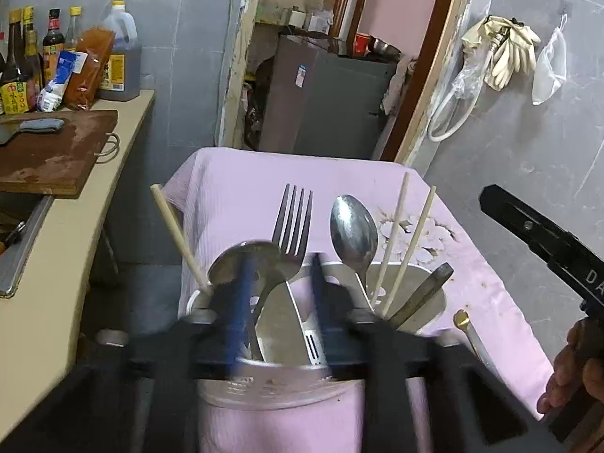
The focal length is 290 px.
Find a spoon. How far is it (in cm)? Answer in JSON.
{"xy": [354, 234], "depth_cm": 20.3}
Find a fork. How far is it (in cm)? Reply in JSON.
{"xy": [283, 270], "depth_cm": 17.5}
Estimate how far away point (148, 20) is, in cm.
59.8
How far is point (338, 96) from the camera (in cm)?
126.9
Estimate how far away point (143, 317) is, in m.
0.93
